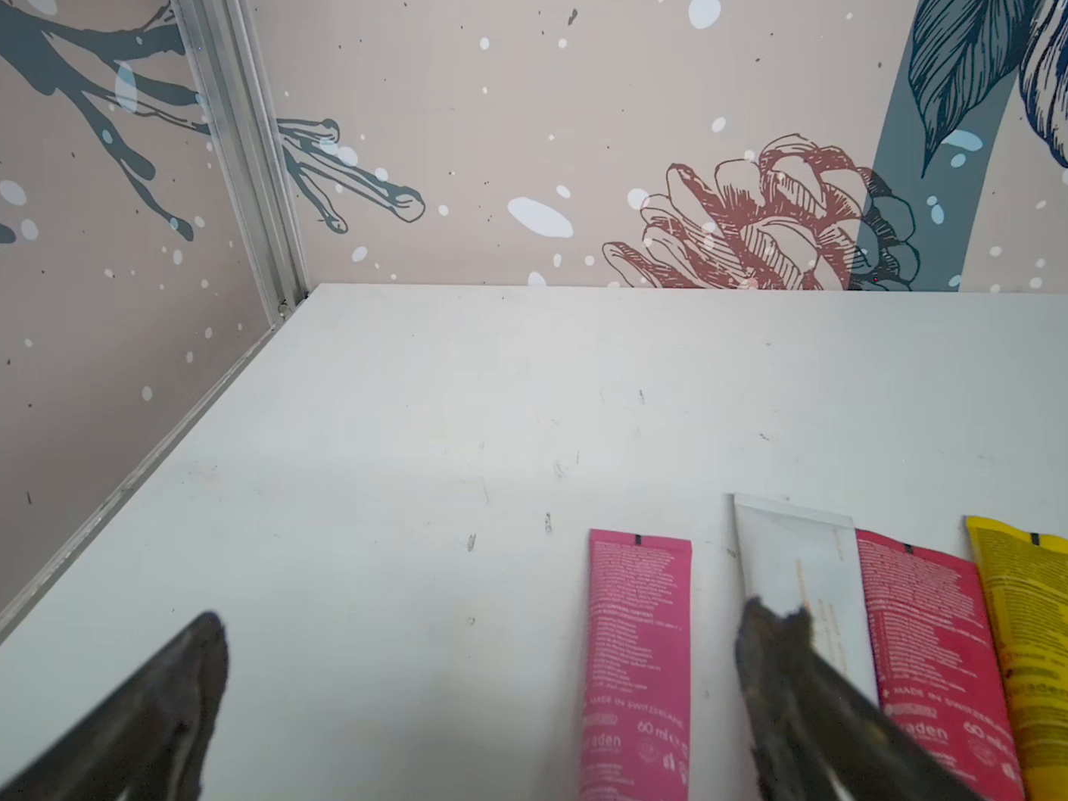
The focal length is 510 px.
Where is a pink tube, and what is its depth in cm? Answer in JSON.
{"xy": [636, 650], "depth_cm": 19.3}
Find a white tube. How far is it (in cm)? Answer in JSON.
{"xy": [802, 565], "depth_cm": 22.0}
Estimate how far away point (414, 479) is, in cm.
29.5
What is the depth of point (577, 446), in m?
0.308
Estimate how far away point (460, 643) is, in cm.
21.7
